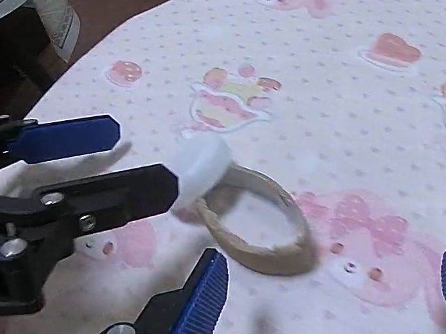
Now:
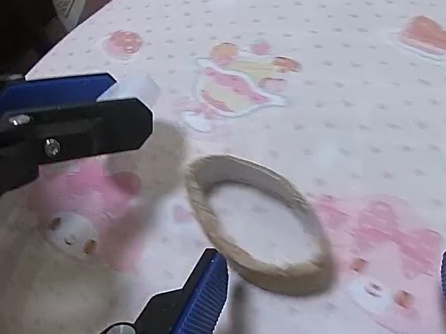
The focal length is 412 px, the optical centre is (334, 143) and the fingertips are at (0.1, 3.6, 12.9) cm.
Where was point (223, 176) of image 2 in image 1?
[220, 181]
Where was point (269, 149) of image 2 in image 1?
[258, 157]
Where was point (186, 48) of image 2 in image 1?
[181, 74]
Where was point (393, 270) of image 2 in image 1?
[366, 251]
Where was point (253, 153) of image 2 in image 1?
[244, 162]
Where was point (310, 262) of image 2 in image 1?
[295, 244]
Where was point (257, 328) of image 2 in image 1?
[252, 305]
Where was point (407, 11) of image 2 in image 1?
[375, 29]
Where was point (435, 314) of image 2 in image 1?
[406, 288]
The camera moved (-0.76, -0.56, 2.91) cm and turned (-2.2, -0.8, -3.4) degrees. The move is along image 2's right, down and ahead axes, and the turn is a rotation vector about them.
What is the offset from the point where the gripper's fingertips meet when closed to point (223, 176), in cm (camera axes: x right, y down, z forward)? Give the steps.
Same point in image 1: (220, 181)
Lens distortion: small
Corrected for the turn = (220, 181) rotated by (2.2, 0.8, 3.4) degrees = (225, 158)
Shift in y = 158 - 176 = -18 px
Pixels from centre = 158 - 143 = 15 px
Depth = (focal length × move down - pixels from centre × move ahead) / shift = (412 × (-0.56) - 15 × 2.91) / (-18) = (-230.72 - 43.65) / (-18) = -274.37 / (-18) = 15.2 cm
Right of the camera = (x - centre x) × depth / focal length = (223 - 334) × 15.2 / 412 = -4.1 cm
Down from the camera = (y - centre y) × depth / focal length = (176 - 143) × 15.2 / 412 = 1.2 cm
Offset = (right, down, depth) - fingertips = (-4.1, 1.2, 15.2) - (0.1, 3.6, 12.9) = (-4.2, -2.4, 2.3) cm
Between the fingers? no
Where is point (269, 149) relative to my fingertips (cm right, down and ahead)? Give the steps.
Same point in image 1: (258, 157)
Lens distortion: small
Corrected for the turn = (258, 157) rotated by (2.2, 0.8, 3.4) degrees = (264, 137)
Shift in y = 137 - 149 = -12 px
Pixels from centre = 137 - 143 = -6 px
Depth = (focal length × move down - pixels from centre × move ahead) / shift = (412 × (-0.56) - (-6) × 2.91) / (-12) = (-230.72 - (-17.46)) / (-12) = -213.26 / (-12) = 17.8 cm
Right of the camera = (x - centre x) × depth / focal length = (269 - 334) × 17.8 / 412 = -2.8 cm
Down from the camera = (y - centre y) × depth / focal length = (149 - 143) × 17.8 / 412 = 0.3 cm
Offset = (right, down, depth) - fingertips = (-2.8, 0.3, 17.8) - (0.1, 3.6, 12.9) = (-2.9, -3.3, 4.9) cm
Between the fingers? no
